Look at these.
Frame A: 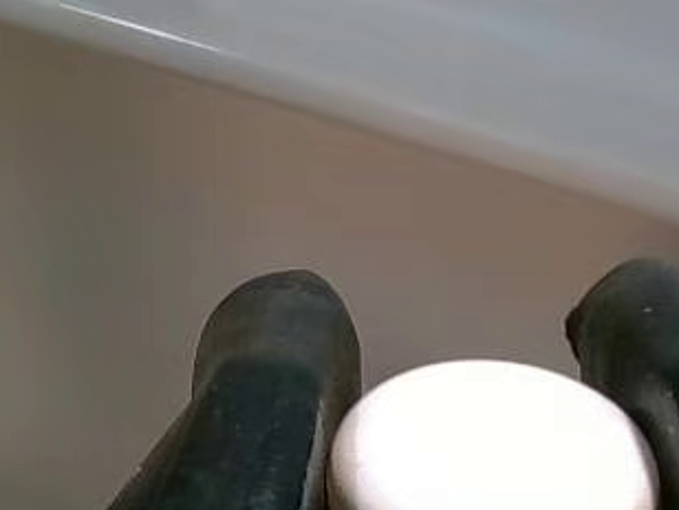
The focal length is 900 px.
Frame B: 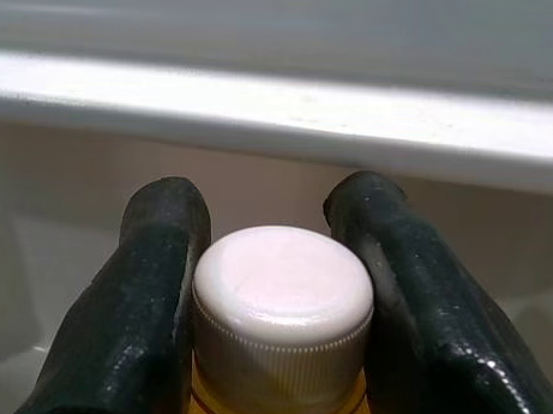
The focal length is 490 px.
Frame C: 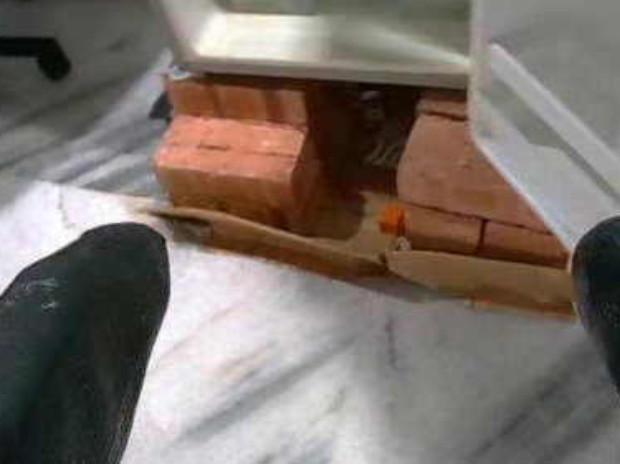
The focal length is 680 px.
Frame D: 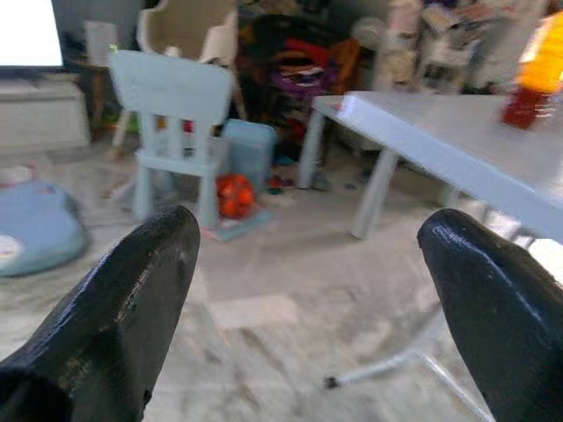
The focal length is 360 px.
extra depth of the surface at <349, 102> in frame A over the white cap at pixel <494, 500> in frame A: 12.5 cm
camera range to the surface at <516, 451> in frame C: 76.4 cm
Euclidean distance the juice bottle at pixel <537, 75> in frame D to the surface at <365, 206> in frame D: 94.5 cm
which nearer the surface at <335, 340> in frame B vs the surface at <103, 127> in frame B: the surface at <335, 340> in frame B
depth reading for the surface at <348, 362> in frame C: 85.9 cm
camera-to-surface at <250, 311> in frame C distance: 91.9 cm
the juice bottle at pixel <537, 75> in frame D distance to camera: 55.4 cm
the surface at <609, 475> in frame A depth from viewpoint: 6.7 cm
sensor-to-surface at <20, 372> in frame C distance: 6.3 cm
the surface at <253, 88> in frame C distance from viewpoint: 89.9 cm
